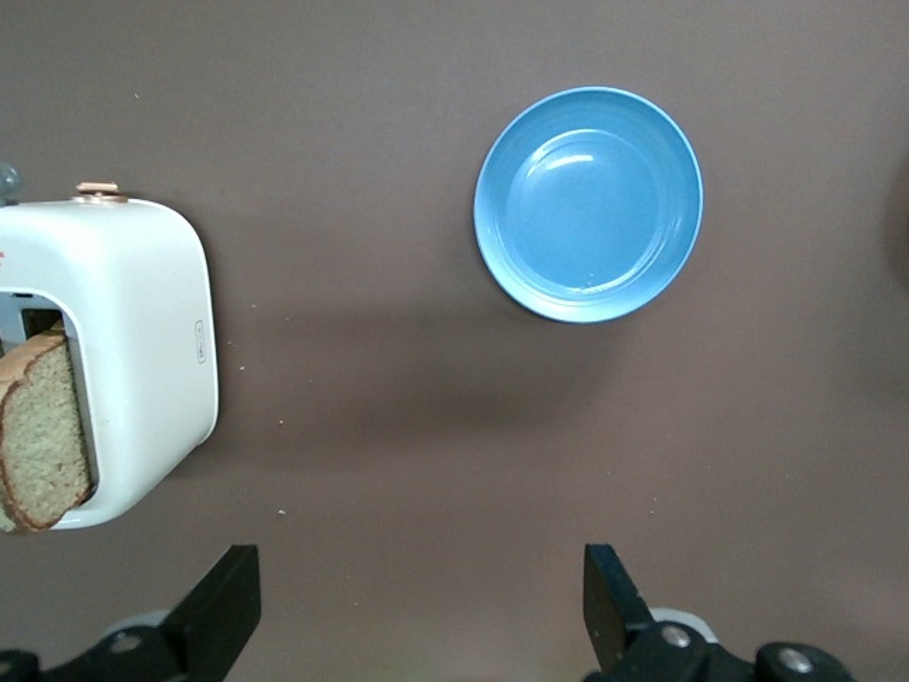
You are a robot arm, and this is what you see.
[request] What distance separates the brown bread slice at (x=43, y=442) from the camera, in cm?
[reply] 32.8 cm
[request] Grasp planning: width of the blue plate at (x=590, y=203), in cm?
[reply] 19.8 cm
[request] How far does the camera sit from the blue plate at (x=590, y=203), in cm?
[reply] 49.0 cm
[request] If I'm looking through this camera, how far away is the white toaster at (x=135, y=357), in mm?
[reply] 376 mm
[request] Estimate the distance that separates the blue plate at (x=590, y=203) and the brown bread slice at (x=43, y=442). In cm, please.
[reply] 44.1 cm
